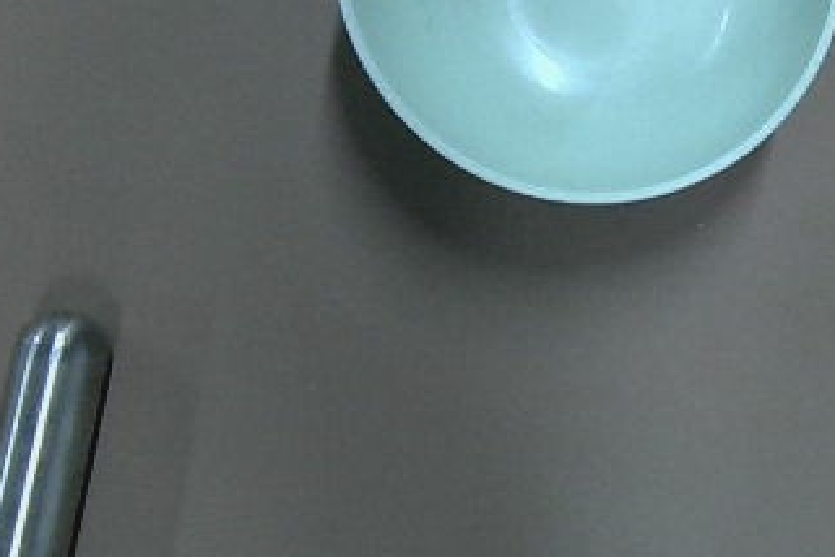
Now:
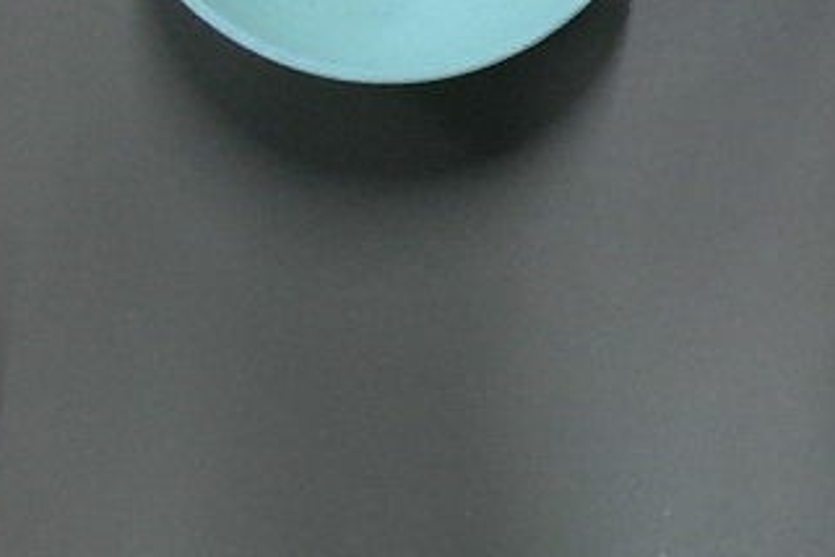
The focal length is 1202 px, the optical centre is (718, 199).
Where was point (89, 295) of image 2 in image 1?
[275, 368]
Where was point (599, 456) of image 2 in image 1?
[733, 529]
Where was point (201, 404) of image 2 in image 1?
[374, 471]
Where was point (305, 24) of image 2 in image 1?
[500, 138]
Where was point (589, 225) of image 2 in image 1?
[731, 317]
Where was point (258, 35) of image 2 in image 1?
[471, 155]
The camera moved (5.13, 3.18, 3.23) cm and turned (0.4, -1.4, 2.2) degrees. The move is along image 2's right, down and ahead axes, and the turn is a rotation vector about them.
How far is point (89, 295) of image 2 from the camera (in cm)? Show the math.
In image 1: (275, 368)
Lens distortion: small
With the camera's turn undone = (275, 368) rotated by (-0.4, 1.4, -2.2) degrees = (315, 391)
Parallax in x = 315 - 89 = 226 px
Pixels from centre = 315 - 718 = -403 px
Depth = (focal length · move right - pixels from centre · move ahead) / parallax = (1202 · 5.13 - (-403) · 3.23) / 226 = (6166.26 - (-1301.69)) / 226 = 7467.95 / 226 = 33.0 cm
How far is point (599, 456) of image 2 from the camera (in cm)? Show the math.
In image 1: (733, 529)
Lens distortion: small
With the camera's turn undone = (733, 529) rotated by (-0.4, 1.4, -2.2) degrees = (775, 537)
Parallax in x = 775 - 599 = 176 px
Pixels from centre = 775 - 718 = 57 px
Depth = (focal length · move right - pixels from centre · move ahead) / parallax = (1202 · 5.13 - 57 · 3.23) / 176 = (6166.26 - 184.11) / 176 = 5982.15 / 176 = 34.0 cm
